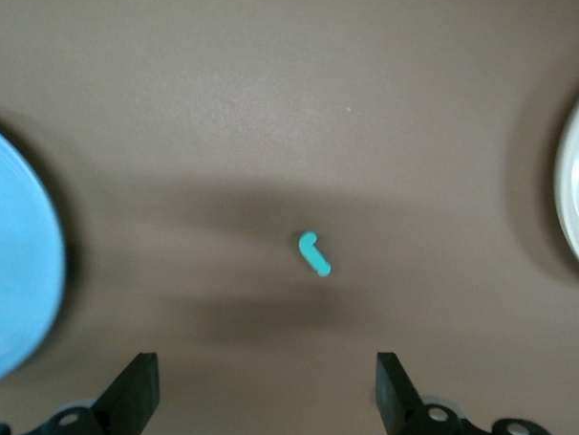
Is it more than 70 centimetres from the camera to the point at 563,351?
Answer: No.
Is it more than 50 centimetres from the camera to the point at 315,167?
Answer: No.
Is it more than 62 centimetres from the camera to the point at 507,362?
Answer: No.
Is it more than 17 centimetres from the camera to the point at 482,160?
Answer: Yes.
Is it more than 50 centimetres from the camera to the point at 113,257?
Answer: No.
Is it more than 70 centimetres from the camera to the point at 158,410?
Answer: No.
